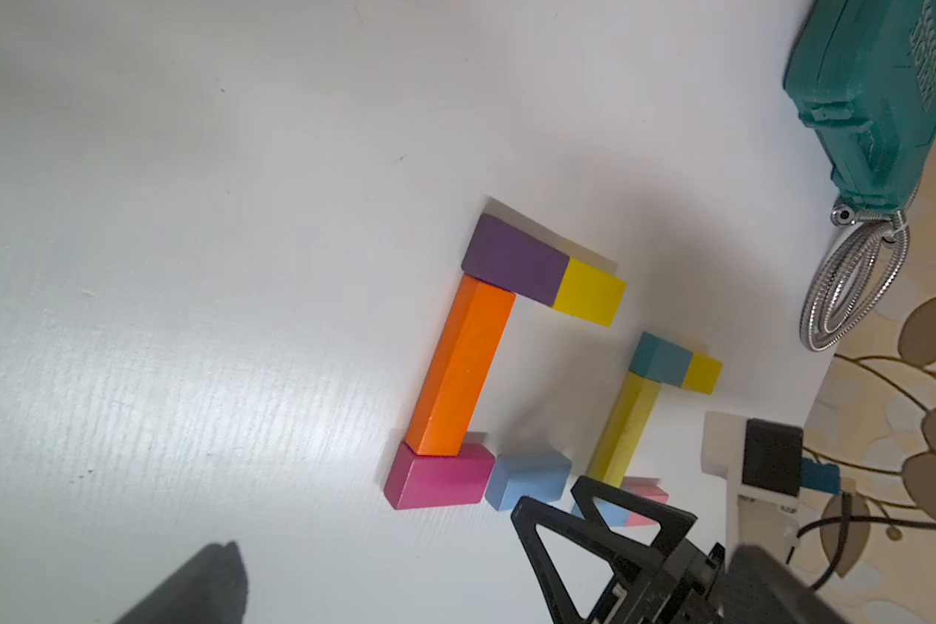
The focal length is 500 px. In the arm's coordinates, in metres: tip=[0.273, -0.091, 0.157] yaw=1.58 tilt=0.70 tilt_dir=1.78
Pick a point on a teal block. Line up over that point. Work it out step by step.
Teal block: at (662, 359)
Spot straight below the gripper: (258, 326)
Error right in the image ≈ 0.269 m
Error up in the image ≈ -0.093 m
Image right, in the arm's axes = (cos(yaw), sin(yaw)) = (cos(1.58), sin(1.58)) = (-0.009, 1.000)
Image up, in the arm's axes = (-sin(yaw), cos(yaw)) = (-1.000, -0.009)
Move = error right · image right + error up · image up = 0.269 · (-0.009, 1.000) + (-0.093) · (-1.000, -0.009) = (0.091, 0.270) m
Target = tip + move = (0.273, -0.091) + (0.091, 0.270) = (0.364, 0.179) m
Distance to move = √(0.091² + 0.270²) = 0.285 m
Lined up to begin with (within 0.02 m)? 0.285 ≥ 0.02, so no
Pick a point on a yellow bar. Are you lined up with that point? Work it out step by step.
Yellow bar: at (621, 424)
Spot straight below the gripper: (258, 326)
Error right in the image ≈ 0.235 m
Error up in the image ≈ -0.135 m
Image right, in the arm's axes = (cos(yaw), sin(yaw)) = (cos(1.58), sin(1.58)) = (-0.009, 1.000)
Image up, in the arm's axes = (-sin(yaw), cos(yaw)) = (-1.000, -0.009)
Move = error right · image right + error up · image up = 0.235 · (-0.009, 1.000) + (-0.135) · (-1.000, -0.009) = (0.133, 0.236) m
Target = tip + move = (0.273, -0.091) + (0.133, 0.236) = (0.406, 0.145) m
Distance to move = √(0.133² + 0.236²) = 0.271 m
Lined up (within 0.02 m)? 0.271 ≥ 0.02, so no
